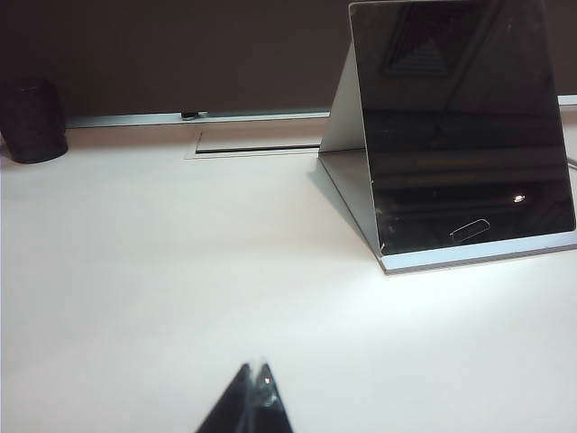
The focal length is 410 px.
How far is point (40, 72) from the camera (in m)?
0.61
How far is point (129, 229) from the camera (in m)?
0.40
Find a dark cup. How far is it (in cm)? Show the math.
Pixel: (33, 121)
Edge pixels: (25, 79), (37, 163)
Apparent size = sqrt((37 - 25)^2 + (163 - 79)^2) = 85 px
Actual size: about 10.8 cm
Distance from the camera = focal length * actual size / apparent size = 410 * 10.8 / 85 = 52.1 cm
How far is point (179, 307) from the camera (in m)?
0.31
